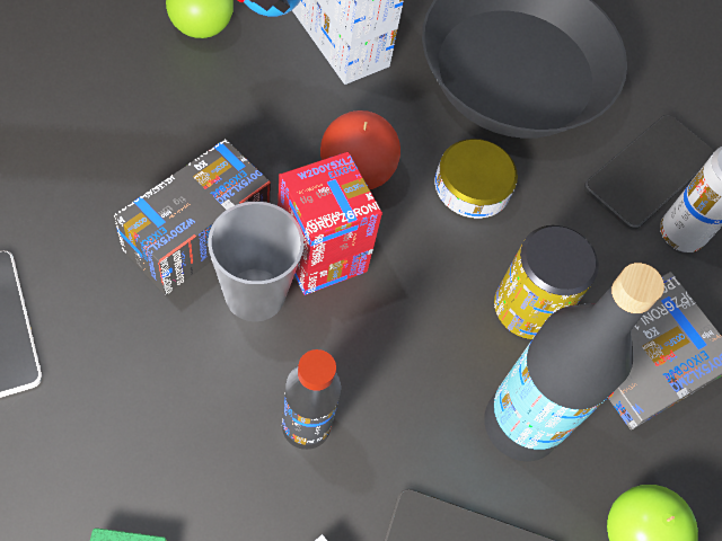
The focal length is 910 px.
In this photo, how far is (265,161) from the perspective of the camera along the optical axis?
0.98 meters

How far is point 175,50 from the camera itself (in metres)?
1.04

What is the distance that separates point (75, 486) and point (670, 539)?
0.52 m

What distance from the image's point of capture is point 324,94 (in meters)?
1.04

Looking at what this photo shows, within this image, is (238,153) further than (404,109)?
No

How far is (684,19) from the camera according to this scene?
115.4 cm

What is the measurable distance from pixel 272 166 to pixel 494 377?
12.84 inches

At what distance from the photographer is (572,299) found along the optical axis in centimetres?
83.9

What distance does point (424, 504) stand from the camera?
823mm

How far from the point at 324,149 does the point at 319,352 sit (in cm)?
28.4

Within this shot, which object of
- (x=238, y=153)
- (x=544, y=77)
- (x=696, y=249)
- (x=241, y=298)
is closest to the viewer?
(x=241, y=298)

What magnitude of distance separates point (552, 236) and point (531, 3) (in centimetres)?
39.8

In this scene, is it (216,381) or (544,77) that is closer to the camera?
(216,381)

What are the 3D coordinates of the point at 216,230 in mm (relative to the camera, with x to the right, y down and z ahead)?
(-131, -36, 822)

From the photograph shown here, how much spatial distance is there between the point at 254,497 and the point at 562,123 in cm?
54.9

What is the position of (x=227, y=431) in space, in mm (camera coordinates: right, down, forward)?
(-124, 149, 842)

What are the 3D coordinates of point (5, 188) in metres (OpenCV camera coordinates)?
(-0.365, -0.084, 0.934)

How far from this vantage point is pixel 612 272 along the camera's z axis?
96.8 cm

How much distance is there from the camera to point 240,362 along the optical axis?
2.870ft

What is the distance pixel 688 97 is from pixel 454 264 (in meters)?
0.39

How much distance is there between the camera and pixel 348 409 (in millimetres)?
865

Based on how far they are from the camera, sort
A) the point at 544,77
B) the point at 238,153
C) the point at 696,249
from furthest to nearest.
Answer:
the point at 544,77 > the point at 696,249 > the point at 238,153

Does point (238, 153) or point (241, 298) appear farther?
point (238, 153)
